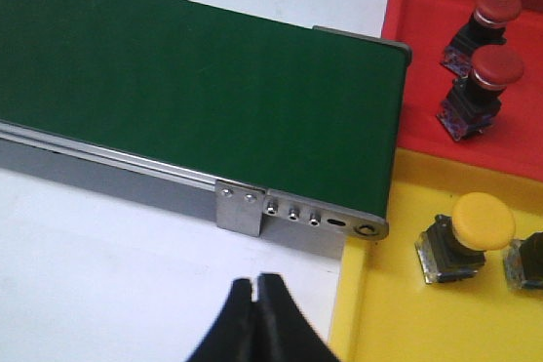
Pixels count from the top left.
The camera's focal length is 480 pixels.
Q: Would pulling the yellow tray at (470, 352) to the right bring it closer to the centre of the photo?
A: No
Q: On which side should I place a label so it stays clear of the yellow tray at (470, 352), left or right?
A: Left
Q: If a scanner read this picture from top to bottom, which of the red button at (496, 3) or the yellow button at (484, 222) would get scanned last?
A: The yellow button
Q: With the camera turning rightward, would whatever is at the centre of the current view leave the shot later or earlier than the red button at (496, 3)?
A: Earlier
